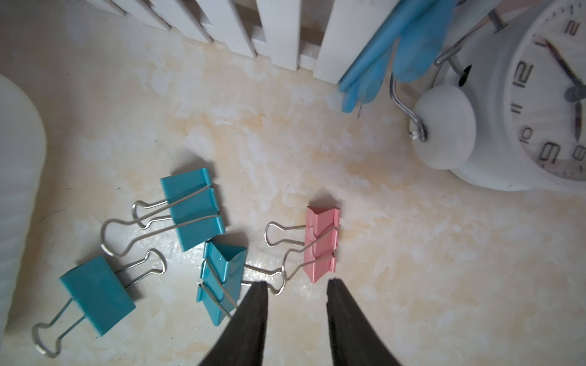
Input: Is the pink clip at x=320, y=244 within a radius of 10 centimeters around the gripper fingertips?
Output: yes
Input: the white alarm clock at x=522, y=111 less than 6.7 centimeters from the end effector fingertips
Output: no
